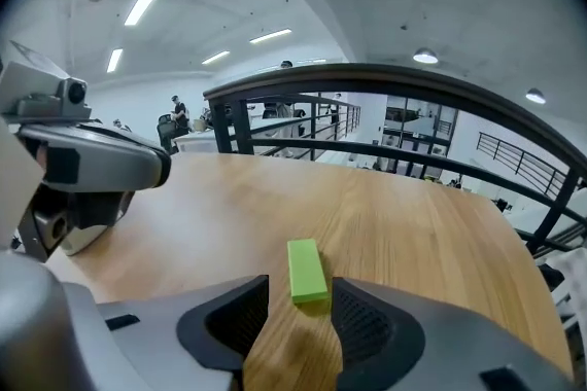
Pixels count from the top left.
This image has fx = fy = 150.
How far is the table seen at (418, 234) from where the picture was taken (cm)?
17.8 centimetres
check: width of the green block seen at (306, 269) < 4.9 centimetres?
yes
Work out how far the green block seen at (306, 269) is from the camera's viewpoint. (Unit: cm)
13.1 centimetres
